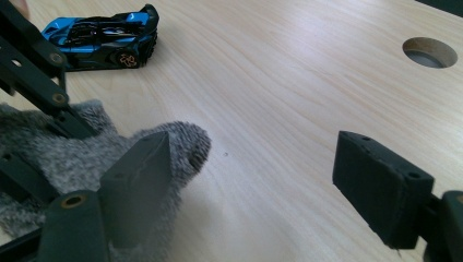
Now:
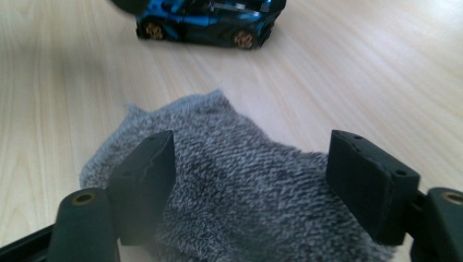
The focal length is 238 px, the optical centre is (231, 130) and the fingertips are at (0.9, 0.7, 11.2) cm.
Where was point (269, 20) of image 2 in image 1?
[144, 40]
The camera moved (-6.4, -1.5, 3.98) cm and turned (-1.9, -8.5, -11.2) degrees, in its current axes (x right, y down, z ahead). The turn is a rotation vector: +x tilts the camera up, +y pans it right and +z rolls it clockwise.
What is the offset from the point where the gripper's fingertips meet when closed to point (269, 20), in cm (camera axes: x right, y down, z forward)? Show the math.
Same point in image 1: (144, 40)
Lens distortion: small
Without the rotation = (144, 40) rotated by (1.9, 8.5, 11.2) degrees = (200, 23)
Parallax in x = 200 − 269 = -69 px
Pixels from centre = 200 − 231 = -31 px
Depth = (focal length × move right − pixels from centre × move ahead) / parallax = (238 × (-6.4) − (-31) × 3.98) / (-69) = (-1523.2 − (-123.38)) / (-69) = -1399.82 / (-69) = 20.3 cm
Right of the camera = (x − centre x) × depth / focal length = (269 − 231) × 20.3 / 238 = 3.2 cm
Down from the camera = (y − centre y) × depth / focal length = (20 − 130) × 20.3 / 238 = -9.4 cm
From the fingertips = (right, down, depth) − fingertips = (3.2, -9.4, 20.3) − (0.9, 0.7, 11.2) = (2.3, -10.1, 9.1) cm
Between the fingers? no
